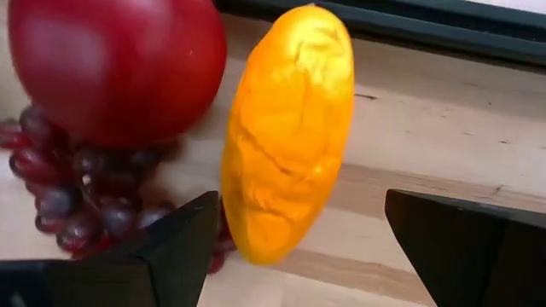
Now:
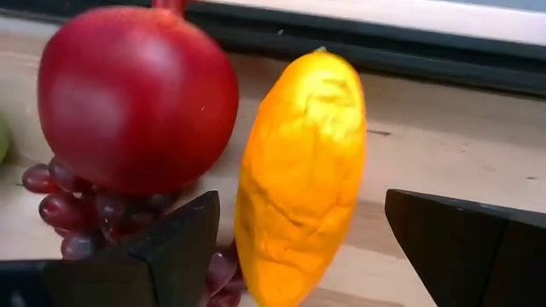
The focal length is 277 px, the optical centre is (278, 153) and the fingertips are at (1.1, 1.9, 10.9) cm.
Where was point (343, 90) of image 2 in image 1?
[333, 39]
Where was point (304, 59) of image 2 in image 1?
[295, 10]
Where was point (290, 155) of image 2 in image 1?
[280, 100]
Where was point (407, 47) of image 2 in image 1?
[397, 10]
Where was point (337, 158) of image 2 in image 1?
[327, 106]
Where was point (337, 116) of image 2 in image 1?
[327, 64]
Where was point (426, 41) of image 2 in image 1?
[416, 4]
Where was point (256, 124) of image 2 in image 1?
[245, 73]
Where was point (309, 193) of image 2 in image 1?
[298, 140]
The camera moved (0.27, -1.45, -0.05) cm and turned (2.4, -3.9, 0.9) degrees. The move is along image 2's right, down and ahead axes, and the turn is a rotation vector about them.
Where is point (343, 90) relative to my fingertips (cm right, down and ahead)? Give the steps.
Same point in image 1: (333, 39)
Lens distortion: small
Corrected for the turn = (333, 39) rotated by (-2.4, 3.9, -0.9) degrees = (350, 50)
Parallax in y = 50 - 90 = -40 px
Pixels from centre = 50 - 153 = -103 px
Depth = (focal length × move down - pixels from centre × move ahead) / parallax = (277 × (-1.45) - (-103) × (-0.05)) / (-40) = (-401.65 - 5.15) / (-40) = -406.8 / (-40) = 10.2 cm
Right of the camera = (x - centre x) × depth / focal length = (343 - 278) × 10.2 / 277 = 2.4 cm
Down from the camera = (y - centre y) × depth / focal length = (90 - 153) × 10.2 / 277 = -2.3 cm
From the fingertips = (right, down, depth) - fingertips = (2.4, -2.3, 10.2) - (1.1, 1.9, 10.9) = (1.3, -4.2, -0.7) cm
Would the fingertips close on that exact spot? no
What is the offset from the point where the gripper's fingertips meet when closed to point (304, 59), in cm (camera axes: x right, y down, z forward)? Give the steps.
Same point in image 1: (295, 10)
Lens distortion: small
Corrected for the turn = (295, 10) rotated by (-2.4, 3.9, -0.9) degrees = (311, 23)
Parallax in y = 23 - 59 = -36 px
Pixels from centre = 23 - 153 = -130 px
Depth = (focal length × move down - pixels from centre × move ahead) / parallax = (277 × (-1.45) - (-130) × (-0.05)) / (-36) = (-401.65 - 6.5) / (-36) = -408.15 / (-36) = 11.3 cm
Right of the camera = (x - centre x) × depth / focal length = (304 - 278) × 11.3 / 277 = 1.1 cm
Down from the camera = (y - centre y) × depth / focal length = (59 - 153) × 11.3 / 277 = -3.8 cm
From the fingertips = (right, down, depth) - fingertips = (1.1, -3.8, 11.3) - (1.1, 1.9, 10.9) = (0.0, -5.7, 0.4) cm
Would the fingertips close on that exact spot? no
